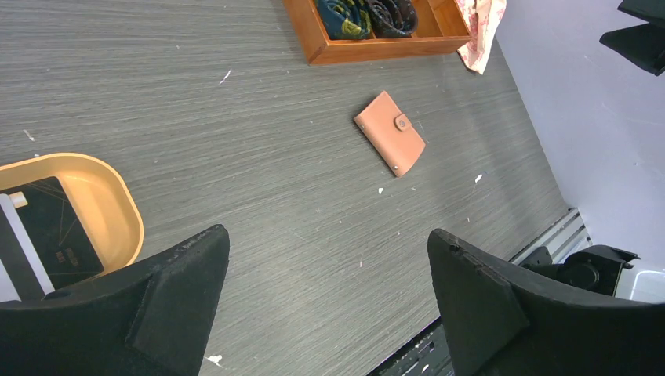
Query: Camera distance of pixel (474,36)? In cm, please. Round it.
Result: ~67cm
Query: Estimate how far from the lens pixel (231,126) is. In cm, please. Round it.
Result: ~37cm
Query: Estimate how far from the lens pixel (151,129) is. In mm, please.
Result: ~325mm
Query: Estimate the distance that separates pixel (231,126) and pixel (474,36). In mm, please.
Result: ~553mm
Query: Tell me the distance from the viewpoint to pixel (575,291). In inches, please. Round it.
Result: ~3in
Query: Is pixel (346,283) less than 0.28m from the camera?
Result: Nope
